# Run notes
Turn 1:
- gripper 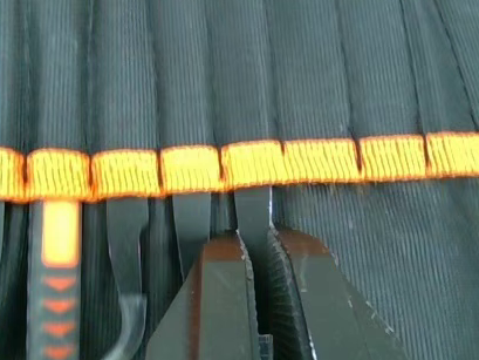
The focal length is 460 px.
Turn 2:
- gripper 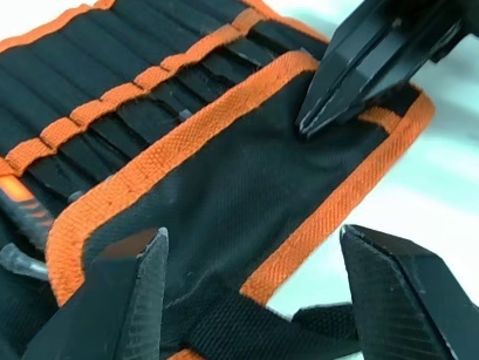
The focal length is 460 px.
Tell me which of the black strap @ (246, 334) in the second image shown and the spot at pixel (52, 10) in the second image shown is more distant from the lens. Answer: I think the spot at pixel (52, 10) in the second image shown.
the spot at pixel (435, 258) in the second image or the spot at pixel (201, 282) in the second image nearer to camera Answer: It looks like the spot at pixel (435, 258) in the second image is nearer.
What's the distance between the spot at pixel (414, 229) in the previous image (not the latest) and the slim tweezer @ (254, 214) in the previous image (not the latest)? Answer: Close to 3.6 centimeters.
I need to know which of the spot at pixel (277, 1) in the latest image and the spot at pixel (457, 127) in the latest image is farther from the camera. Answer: The spot at pixel (277, 1) in the latest image is the farther one.
